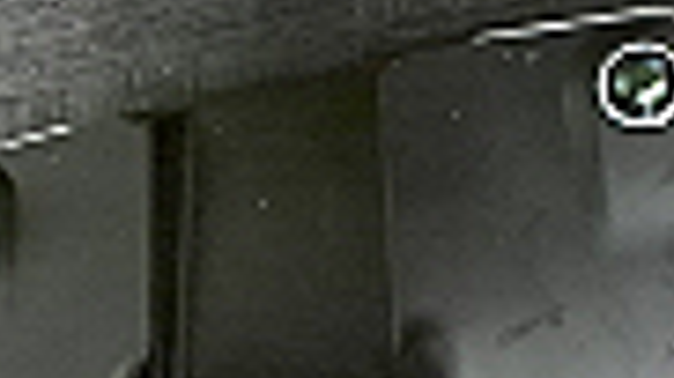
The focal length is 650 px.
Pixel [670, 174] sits three hundred sixty-four millimetres from the camera.
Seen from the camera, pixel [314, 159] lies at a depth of five hundred six millimetres.
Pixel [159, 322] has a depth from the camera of four hundred ninety-nine millimetres.
